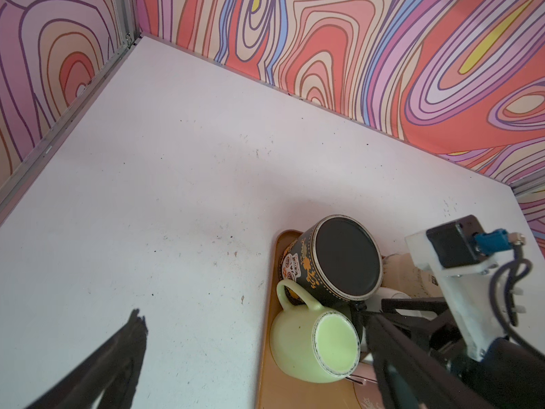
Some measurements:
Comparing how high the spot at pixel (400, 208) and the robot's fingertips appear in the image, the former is higher.
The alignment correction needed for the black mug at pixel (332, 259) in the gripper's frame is 4 inches right and 4 inches down.
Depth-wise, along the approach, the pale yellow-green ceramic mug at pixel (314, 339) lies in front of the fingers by 3 inches.
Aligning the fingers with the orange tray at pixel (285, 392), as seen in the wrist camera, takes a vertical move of 10 inches down.
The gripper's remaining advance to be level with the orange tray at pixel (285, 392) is 4 inches.
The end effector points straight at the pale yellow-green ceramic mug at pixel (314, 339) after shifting 2 inches right and 5 inches down.
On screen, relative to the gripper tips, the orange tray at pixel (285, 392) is lower.
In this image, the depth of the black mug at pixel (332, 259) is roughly 11 inches.
